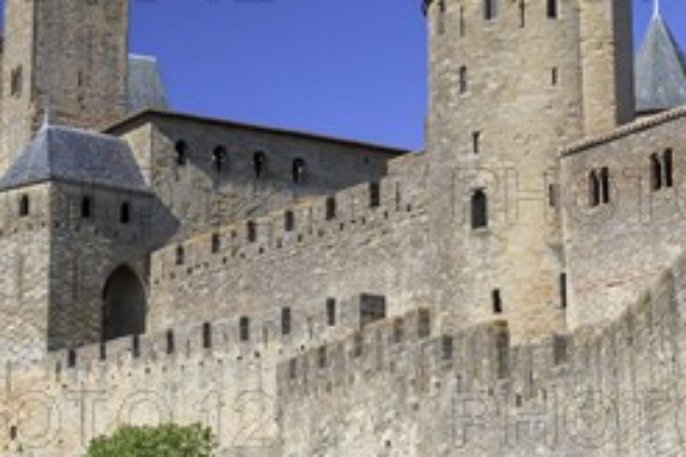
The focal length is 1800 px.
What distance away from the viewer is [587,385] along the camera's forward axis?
19.7 metres

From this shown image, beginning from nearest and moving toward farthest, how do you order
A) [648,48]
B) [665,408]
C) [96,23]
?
1. [665,408]
2. [648,48]
3. [96,23]

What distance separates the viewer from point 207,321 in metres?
41.4

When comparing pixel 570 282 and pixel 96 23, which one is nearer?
pixel 570 282

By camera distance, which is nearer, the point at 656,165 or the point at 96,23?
the point at 656,165

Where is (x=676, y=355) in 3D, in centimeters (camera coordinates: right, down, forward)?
(280, 108, 1554)

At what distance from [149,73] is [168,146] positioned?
32.1 ft

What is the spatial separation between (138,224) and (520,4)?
15.4 m

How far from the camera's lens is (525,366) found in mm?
21828

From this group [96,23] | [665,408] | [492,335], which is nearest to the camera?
[665,408]

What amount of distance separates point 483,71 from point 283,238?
8.96 meters

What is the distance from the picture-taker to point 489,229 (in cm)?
3542

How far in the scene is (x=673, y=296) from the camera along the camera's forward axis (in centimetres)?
1555

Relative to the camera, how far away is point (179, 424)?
37196 millimetres

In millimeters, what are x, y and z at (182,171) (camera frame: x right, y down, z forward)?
(-4377, -1568, 49111)

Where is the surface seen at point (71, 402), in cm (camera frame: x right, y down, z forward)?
(-645, 415, 4239)

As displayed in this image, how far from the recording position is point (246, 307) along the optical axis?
142 ft

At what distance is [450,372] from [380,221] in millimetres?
16802

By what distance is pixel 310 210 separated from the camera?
4224 cm

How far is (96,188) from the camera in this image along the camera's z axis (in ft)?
155

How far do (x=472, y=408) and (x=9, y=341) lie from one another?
80.3 feet

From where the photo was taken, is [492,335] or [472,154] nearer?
[492,335]

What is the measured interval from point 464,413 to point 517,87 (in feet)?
45.2
